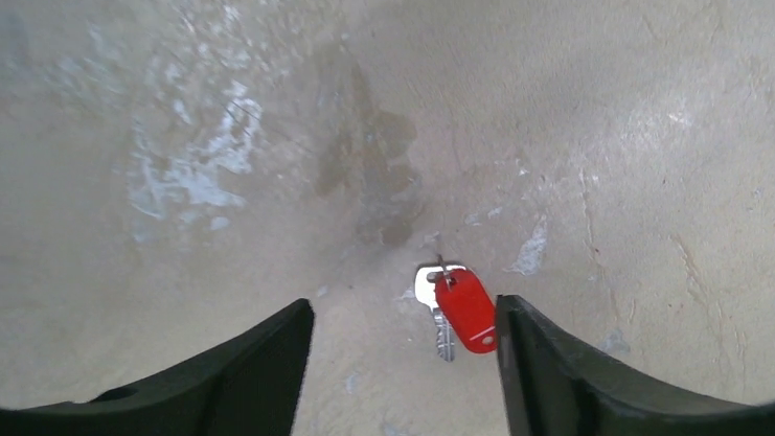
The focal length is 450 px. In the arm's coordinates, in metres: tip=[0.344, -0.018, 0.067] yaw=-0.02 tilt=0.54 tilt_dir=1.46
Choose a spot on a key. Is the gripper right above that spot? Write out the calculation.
Key: pixel (428, 274)
Spot straight below the gripper: (407, 246)
Error right in the picture: about 0.009 m
Error up in the picture: about -0.014 m
Picture right, in the arm's axes = (cos(yaw), sin(yaw)) = (cos(-0.02), sin(-0.02)) = (1.000, -0.020)
Picture up, in the arm's axes = (-sin(yaw), cos(yaw)) = (0.020, 1.000)
Move = error right * picture right + error up * picture up = 0.009 * (1.000, -0.020) + (-0.014) * (0.020, 1.000) = (0.009, -0.014) m
Goal = tip + move = (0.344, -0.018) + (0.009, -0.014) = (0.353, -0.032) m
Length of the move = sqrt(0.009^2 + (-0.014)^2) = 0.017 m
Lined up (within 0.02 m)? 0.017 < 0.02, so yes
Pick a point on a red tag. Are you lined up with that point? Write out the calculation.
Red tag: pixel (464, 302)
Spot straight below the gripper: (407, 246)
Error right in the picture: about 0.027 m
Error up in the picture: about -0.027 m
Picture right, in the arm's axes = (cos(yaw), sin(yaw)) = (cos(-0.02), sin(-0.02)) = (1.000, -0.020)
Picture up, in the arm's axes = (-sin(yaw), cos(yaw)) = (0.020, 1.000)
Move = error right * picture right + error up * picture up = 0.027 * (1.000, -0.020) + (-0.027) * (0.020, 1.000) = (0.026, -0.028) m
Goal = tip + move = (0.344, -0.018) + (0.026, -0.028) = (0.370, -0.046) m
Length of the move = sqrt(0.026^2 + (-0.028)^2) = 0.038 m
Lined up (within 0.02 m)? 0.038 >= 0.02, so no
